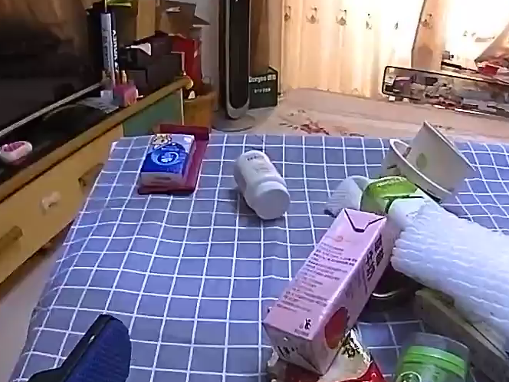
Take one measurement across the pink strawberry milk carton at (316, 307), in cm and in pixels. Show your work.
True span ≈ 13.5 cm
Edge pixels: (286, 360), (371, 213)
Span in the image = √((371 - 286)² + (360 - 213)²) = 170 px
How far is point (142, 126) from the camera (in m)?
1.94
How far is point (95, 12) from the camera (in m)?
1.86
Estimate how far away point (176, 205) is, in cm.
53.6
